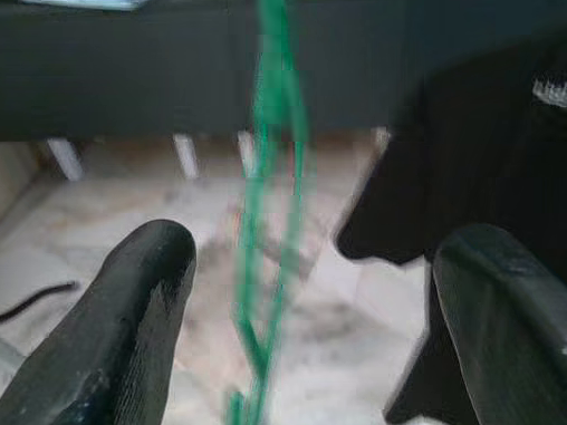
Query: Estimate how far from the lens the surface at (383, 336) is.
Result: About 89.7 cm.
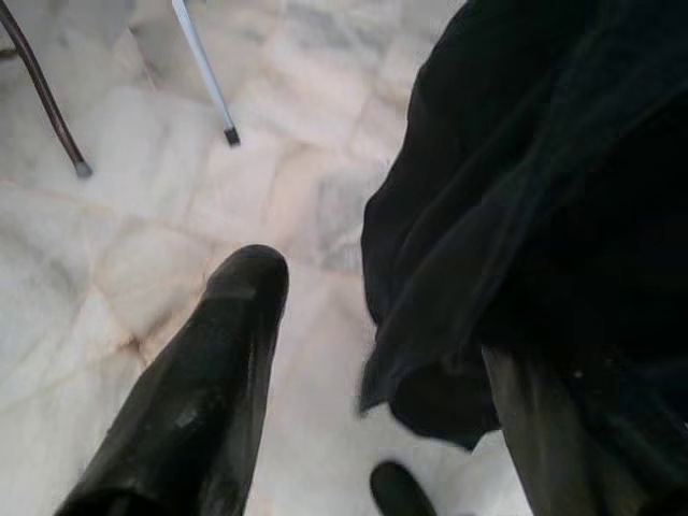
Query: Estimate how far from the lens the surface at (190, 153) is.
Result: About 82.0 cm.
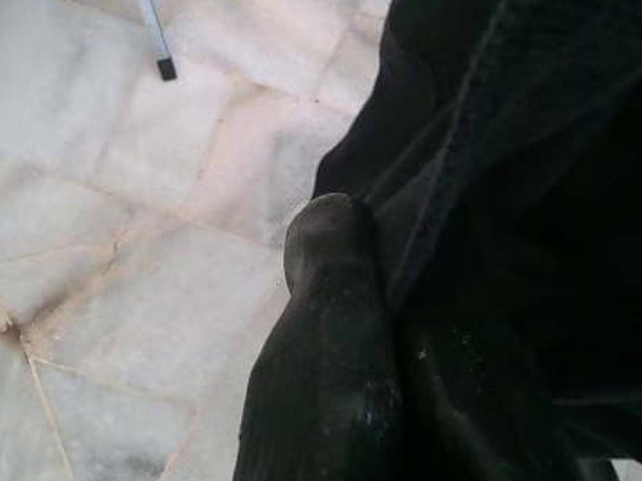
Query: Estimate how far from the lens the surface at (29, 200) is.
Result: About 75.3 cm.
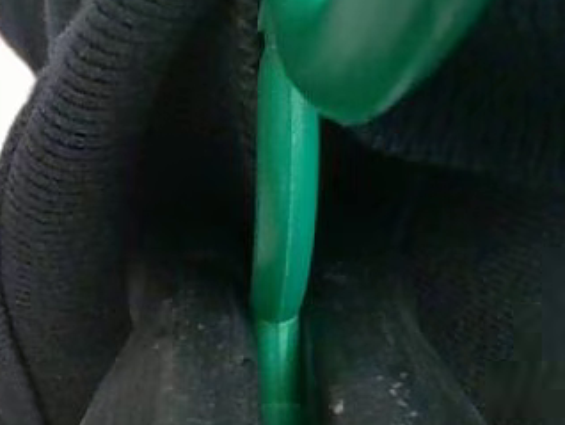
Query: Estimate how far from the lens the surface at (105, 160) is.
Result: About 7.7 cm.
